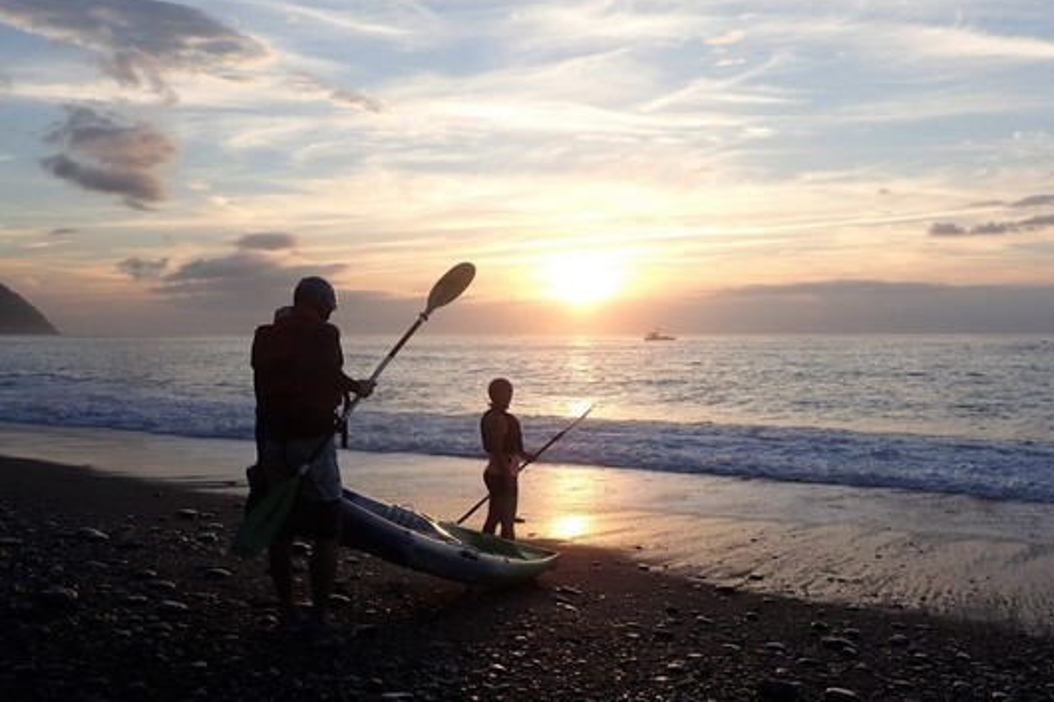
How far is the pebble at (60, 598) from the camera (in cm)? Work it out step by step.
Endpoints: (37, 596), (78, 596)
True size: about 25.3 cm
Size in the image = 78 - 37 = 41 px
Focal length: about 960 px
Distance from the camera = focal length * true size / size in the image = 960 * 25.3 / 41 = 592.4 cm
